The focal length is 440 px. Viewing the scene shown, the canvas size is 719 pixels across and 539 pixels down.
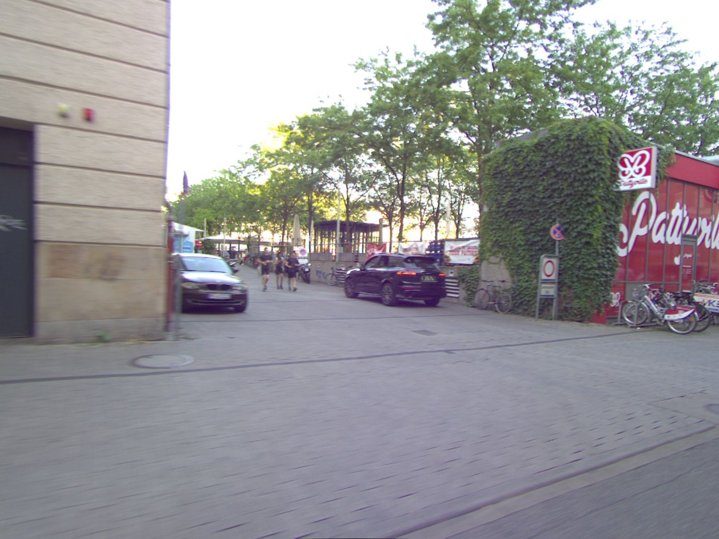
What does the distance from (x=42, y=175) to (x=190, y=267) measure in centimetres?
716

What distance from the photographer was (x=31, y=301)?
685 cm

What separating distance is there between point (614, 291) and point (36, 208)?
1375 cm

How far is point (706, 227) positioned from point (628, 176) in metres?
6.51

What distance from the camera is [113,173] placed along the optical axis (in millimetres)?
6820

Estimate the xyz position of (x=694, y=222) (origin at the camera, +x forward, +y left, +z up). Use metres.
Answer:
(15.23, -11.50, 1.55)

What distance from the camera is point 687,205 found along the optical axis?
14.8 m

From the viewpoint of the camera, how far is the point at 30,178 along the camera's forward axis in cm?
680

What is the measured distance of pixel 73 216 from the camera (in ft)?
21.6

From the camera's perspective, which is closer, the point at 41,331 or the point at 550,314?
the point at 41,331

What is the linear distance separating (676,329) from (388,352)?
338 inches

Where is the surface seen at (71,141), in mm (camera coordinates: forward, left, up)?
(6534, 4251, 1817)

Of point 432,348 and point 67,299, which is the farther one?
point 432,348

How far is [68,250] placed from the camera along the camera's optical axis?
6535mm

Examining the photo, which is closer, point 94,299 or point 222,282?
point 94,299

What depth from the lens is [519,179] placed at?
13.7 metres

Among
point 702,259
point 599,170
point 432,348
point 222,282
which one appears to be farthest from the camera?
point 702,259

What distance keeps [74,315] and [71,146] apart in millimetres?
2411

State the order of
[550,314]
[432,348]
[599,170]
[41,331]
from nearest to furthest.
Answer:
[41,331] < [432,348] < [599,170] < [550,314]

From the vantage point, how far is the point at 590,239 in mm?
11734

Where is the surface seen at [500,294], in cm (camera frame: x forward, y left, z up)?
(1440, -458, -79)

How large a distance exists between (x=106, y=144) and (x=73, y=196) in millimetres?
891

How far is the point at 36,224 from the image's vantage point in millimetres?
6362
